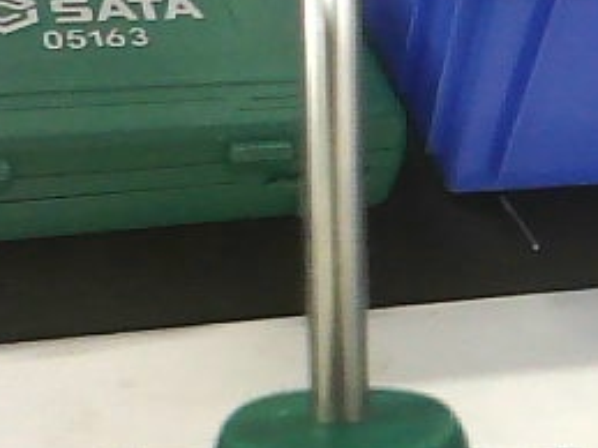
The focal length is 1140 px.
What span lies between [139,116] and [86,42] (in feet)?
0.245

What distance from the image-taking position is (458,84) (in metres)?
0.687

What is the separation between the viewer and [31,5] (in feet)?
2.304

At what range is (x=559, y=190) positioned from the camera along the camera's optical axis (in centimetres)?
75.1

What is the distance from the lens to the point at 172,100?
651mm

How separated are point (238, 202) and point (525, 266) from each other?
0.193 metres

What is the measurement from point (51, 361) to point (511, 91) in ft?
1.018

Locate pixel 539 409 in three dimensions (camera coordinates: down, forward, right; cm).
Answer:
(10.8, 65.7, 14.0)

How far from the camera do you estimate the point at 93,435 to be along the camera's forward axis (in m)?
0.608

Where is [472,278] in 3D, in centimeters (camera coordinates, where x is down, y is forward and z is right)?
(3.5, 72.0, 11.1)

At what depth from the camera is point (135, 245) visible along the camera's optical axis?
0.670 meters

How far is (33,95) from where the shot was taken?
0.637m

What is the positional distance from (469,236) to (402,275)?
0.052 m

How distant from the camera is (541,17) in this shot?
0.644 metres

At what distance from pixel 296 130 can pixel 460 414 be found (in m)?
0.188

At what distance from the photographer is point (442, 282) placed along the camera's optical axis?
716 mm

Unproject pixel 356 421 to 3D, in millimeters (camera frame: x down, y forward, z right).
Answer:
(20, 113, 6)

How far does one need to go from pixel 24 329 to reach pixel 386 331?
0.212m
